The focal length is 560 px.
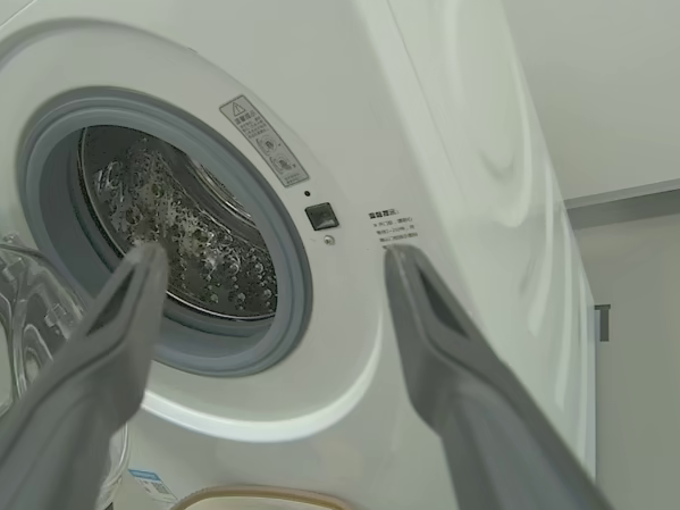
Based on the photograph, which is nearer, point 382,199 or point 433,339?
point 433,339

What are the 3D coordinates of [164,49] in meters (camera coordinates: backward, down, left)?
(-0.359, -0.140, 0.118)

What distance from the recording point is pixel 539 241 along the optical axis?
1.971 feet

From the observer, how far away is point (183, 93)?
1.245 ft

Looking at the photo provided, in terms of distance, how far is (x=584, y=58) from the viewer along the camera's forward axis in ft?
2.856

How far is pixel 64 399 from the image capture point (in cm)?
6.9

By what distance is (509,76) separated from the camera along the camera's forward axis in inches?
24.14

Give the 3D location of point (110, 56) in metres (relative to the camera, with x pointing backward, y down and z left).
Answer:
(-0.378, -0.144, 0.165)

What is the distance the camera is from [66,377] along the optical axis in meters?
0.074

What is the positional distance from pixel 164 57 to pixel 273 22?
0.090 meters

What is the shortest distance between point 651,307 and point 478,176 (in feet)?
1.782

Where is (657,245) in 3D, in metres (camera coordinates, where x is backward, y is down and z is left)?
(-0.959, -0.018, -0.493)

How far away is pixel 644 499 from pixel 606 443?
0.078m

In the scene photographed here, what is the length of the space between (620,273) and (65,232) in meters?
0.814

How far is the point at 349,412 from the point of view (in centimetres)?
51.8

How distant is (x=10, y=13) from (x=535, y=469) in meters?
0.470

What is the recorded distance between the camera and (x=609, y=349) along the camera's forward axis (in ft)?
2.713

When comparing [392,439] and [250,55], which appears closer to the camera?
[250,55]

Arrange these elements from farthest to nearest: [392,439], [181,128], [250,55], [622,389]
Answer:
[622,389] > [392,439] > [181,128] > [250,55]

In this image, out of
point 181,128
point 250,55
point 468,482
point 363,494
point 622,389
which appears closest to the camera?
point 468,482

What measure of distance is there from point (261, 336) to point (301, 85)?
0.272m

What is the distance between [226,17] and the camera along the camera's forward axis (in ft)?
1.082
